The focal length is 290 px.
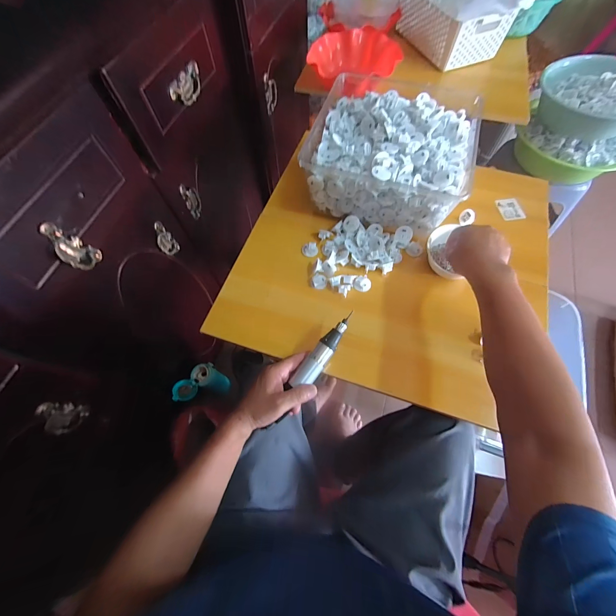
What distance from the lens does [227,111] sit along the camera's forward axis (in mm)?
640

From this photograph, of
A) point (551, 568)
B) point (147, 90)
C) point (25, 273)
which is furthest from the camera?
point (147, 90)

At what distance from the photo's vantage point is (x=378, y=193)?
0.53 meters

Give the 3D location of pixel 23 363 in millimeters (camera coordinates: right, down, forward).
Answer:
(-356, 69, 362)

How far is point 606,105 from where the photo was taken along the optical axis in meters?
0.75

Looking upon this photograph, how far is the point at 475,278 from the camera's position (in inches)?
16.18

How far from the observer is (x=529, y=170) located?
34.97 inches

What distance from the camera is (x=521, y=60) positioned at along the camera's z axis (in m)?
0.80

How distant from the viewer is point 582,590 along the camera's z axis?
0.630 feet

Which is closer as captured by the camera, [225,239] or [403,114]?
[403,114]

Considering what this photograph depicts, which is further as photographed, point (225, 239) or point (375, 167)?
point (225, 239)

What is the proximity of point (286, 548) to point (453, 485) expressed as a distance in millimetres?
267

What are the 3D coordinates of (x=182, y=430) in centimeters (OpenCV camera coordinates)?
(-32.4, 31.6, 74.6)

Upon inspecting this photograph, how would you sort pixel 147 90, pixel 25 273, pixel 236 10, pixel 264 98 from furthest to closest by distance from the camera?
pixel 264 98, pixel 236 10, pixel 147 90, pixel 25 273

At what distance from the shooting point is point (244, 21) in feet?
1.84

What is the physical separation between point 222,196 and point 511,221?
67.2 centimetres

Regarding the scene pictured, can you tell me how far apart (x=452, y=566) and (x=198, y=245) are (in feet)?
2.48

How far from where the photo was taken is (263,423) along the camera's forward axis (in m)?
0.42

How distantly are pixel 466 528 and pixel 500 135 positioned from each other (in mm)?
1364

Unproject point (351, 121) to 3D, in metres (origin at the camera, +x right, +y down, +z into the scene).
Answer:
(0.086, -0.368, 0.572)

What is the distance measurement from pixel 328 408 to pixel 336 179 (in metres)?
0.66

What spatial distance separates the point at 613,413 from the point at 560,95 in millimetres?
921
